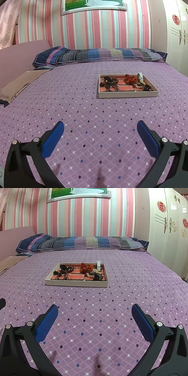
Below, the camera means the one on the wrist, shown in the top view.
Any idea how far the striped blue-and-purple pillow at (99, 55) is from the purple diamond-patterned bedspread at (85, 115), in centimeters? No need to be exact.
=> 101 cm.
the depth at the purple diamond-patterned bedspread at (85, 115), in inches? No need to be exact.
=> 14 in.
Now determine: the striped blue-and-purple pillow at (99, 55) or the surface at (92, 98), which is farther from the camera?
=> The striped blue-and-purple pillow at (99, 55).
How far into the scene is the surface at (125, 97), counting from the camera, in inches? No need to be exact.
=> 17 in.
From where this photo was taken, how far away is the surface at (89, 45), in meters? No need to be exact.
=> 1.65 m.
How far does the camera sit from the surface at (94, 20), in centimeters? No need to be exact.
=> 133 cm.
